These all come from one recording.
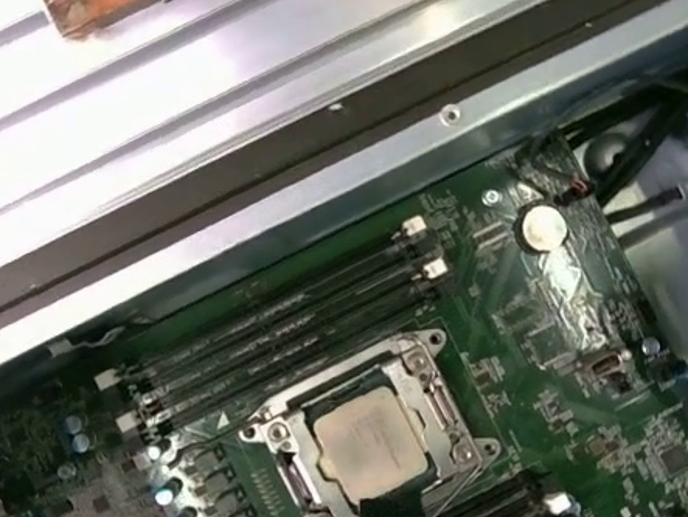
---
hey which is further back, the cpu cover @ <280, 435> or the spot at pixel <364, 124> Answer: The cpu cover @ <280, 435>
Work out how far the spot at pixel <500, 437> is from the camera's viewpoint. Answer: About 0.275 meters
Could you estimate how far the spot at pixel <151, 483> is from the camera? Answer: About 0.274 meters
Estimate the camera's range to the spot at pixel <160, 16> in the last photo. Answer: About 0.310 meters
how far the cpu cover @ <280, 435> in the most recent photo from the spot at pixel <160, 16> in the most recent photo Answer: About 0.211 meters
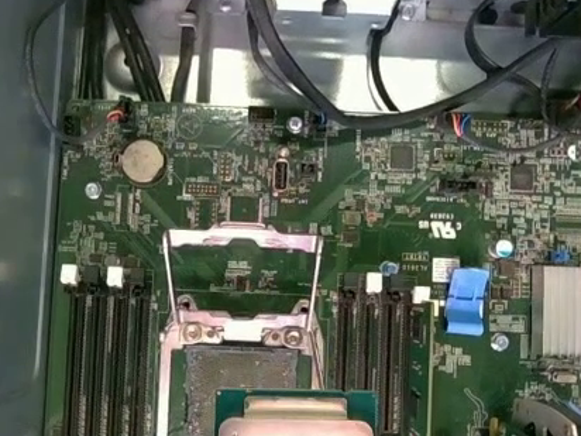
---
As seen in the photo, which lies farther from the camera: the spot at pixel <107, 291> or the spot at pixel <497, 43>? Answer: The spot at pixel <497, 43>
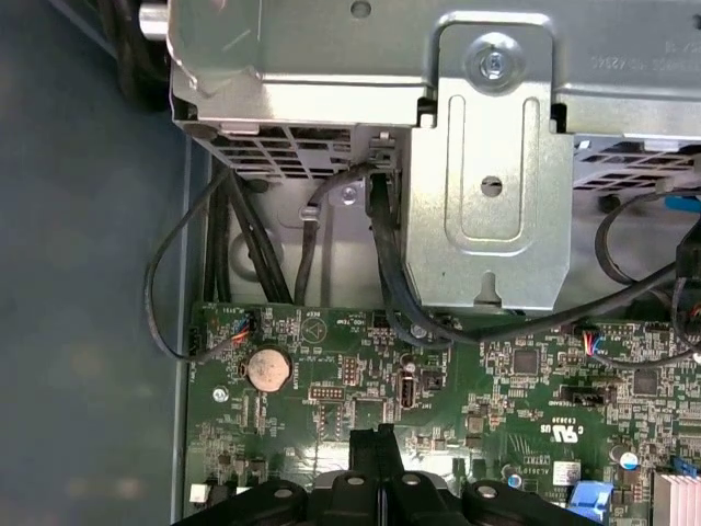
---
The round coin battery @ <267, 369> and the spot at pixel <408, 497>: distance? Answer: About 0.118 meters
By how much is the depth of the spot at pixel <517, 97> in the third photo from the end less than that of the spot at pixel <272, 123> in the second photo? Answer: 0.136 meters
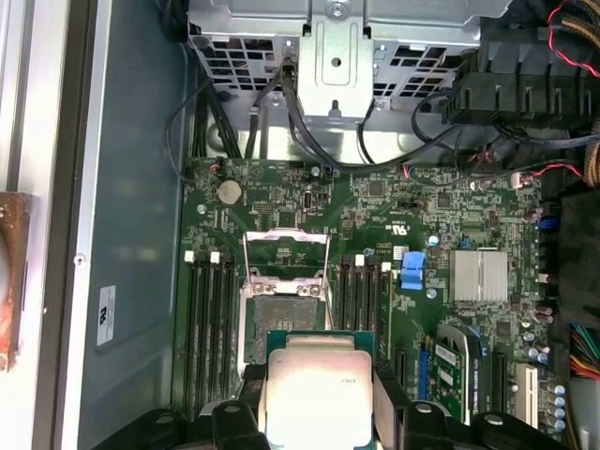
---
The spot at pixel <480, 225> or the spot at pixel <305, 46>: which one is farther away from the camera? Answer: The spot at pixel <480, 225>
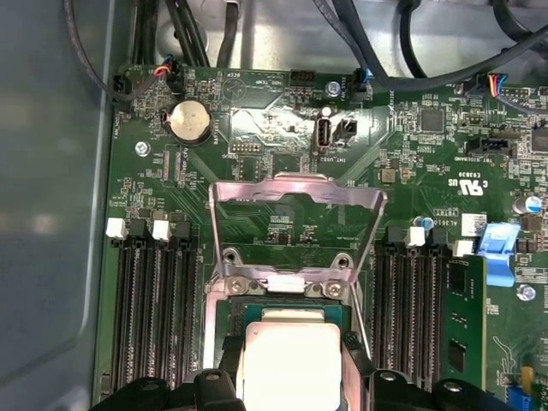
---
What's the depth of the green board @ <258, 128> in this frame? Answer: About 0.172 meters
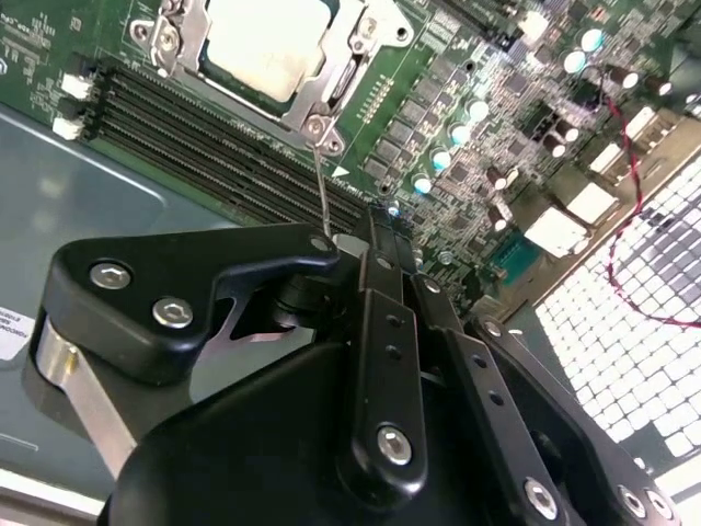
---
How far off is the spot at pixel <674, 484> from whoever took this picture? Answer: About 0.119 meters
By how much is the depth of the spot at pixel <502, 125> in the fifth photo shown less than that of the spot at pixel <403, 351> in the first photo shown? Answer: 0.101 meters
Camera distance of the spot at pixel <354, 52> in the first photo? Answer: About 0.308 meters
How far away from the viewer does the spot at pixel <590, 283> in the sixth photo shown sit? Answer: About 0.182 meters
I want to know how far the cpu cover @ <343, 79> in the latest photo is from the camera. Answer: About 0.184 meters
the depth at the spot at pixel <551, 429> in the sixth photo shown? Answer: About 0.093 meters
